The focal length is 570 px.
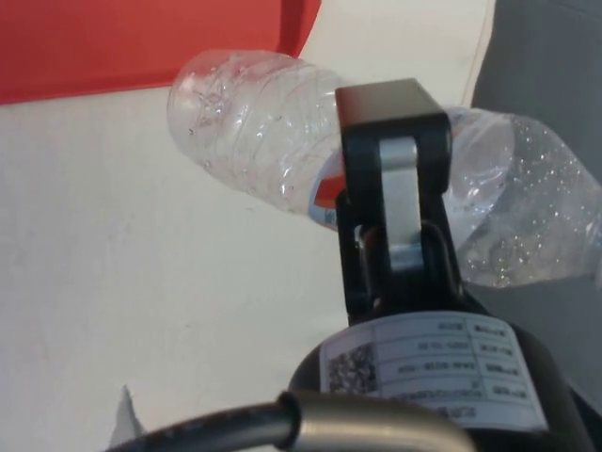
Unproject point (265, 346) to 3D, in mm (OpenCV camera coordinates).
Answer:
(-49, 145, 756)

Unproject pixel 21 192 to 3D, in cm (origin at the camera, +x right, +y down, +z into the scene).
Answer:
(-24.5, -3.8, 50.3)

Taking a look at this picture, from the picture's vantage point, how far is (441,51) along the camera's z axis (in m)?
0.629

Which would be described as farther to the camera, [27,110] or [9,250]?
[9,250]

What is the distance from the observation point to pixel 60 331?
59.8 cm

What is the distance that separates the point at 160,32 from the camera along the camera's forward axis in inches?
18.95

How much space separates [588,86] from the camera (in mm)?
1040

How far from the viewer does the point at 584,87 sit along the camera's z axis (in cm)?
104.5

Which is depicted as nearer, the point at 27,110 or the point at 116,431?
the point at 27,110

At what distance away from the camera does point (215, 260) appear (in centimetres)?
64.1

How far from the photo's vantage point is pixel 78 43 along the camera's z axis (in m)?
0.458

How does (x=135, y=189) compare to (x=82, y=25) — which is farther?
(x=135, y=189)

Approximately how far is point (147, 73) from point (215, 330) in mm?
327

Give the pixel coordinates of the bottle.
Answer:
(264, 118)

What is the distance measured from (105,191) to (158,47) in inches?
5.61

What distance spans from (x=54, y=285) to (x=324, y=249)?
0.308m

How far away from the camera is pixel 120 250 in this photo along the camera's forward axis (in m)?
0.578

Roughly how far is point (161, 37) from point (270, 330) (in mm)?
396
